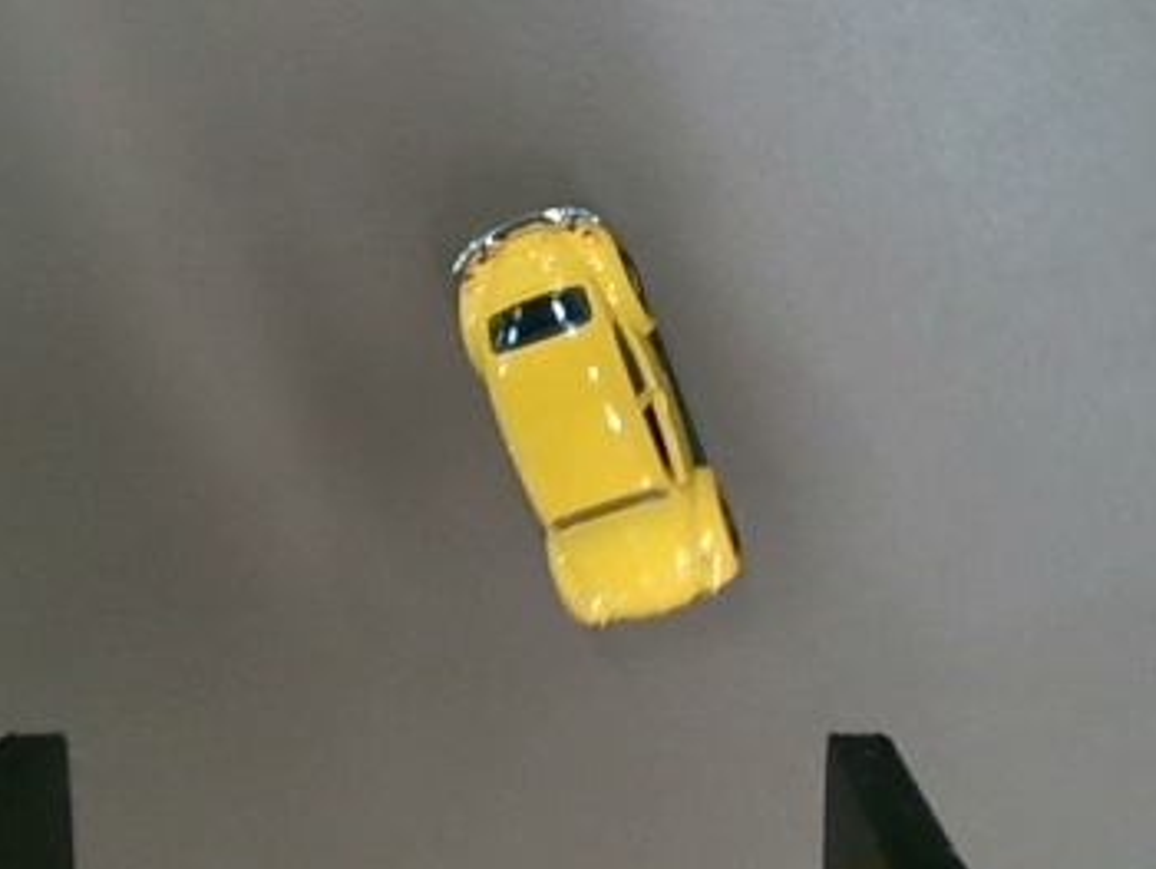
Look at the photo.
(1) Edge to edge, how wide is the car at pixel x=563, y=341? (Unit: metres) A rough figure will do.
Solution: 0.05 m
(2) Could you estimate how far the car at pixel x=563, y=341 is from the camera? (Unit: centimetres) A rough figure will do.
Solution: 31 cm
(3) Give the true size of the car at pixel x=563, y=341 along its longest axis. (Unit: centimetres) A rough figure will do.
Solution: 11 cm
